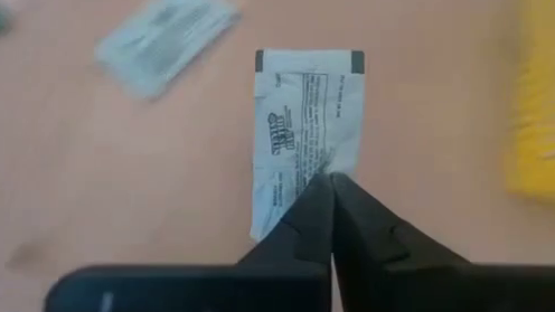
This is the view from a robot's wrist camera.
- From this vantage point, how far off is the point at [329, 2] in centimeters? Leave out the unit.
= 17.4
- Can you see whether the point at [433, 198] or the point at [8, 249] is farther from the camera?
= point at [433, 198]
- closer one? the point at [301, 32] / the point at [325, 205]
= point at [325, 205]
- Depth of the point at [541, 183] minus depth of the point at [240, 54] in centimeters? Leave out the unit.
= -2.9
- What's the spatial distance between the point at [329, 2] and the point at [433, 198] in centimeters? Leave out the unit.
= 10.5
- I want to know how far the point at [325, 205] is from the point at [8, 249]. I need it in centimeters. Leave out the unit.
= 12.0
